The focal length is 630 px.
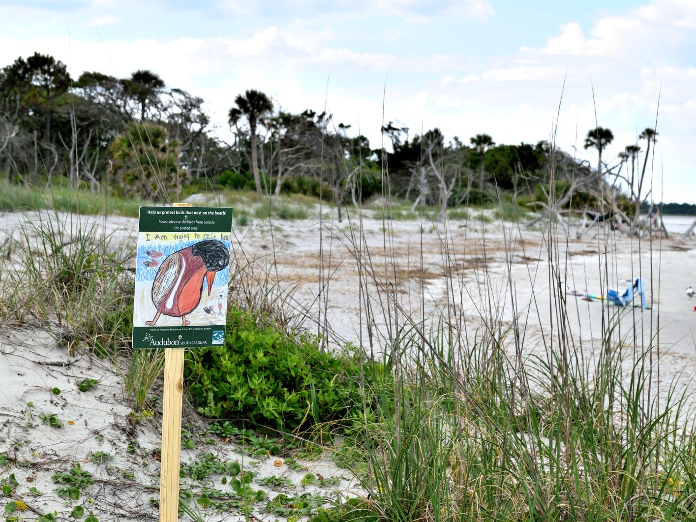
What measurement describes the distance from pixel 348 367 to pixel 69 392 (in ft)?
5.36

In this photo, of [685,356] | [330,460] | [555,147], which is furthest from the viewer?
[685,356]

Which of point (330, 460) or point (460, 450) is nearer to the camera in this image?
point (460, 450)

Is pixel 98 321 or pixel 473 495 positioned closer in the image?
pixel 473 495

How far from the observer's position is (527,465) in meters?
2.26

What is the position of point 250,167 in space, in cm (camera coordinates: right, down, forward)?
(-522, -504, 3389)

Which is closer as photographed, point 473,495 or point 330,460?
point 473,495

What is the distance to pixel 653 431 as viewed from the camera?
10.8ft

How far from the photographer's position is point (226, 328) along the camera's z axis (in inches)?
162

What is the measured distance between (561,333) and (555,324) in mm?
4594

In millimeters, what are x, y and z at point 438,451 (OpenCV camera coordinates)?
(339, 713, 2372)

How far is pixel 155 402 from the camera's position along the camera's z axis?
356cm

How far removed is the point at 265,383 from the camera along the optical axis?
3635 millimetres

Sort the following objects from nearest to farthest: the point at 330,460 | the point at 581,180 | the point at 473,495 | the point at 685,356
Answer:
the point at 473,495 < the point at 330,460 < the point at 685,356 < the point at 581,180

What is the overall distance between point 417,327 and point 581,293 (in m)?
7.78

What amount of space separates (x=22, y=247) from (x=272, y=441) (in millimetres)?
2109

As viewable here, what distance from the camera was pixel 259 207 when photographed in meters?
16.9

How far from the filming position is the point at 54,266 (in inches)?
167

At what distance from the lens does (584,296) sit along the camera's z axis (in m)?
9.59

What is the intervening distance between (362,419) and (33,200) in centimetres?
808

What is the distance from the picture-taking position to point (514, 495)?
2359 millimetres

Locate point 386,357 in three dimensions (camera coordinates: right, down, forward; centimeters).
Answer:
(30, 75, 491)

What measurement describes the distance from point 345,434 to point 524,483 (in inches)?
64.9
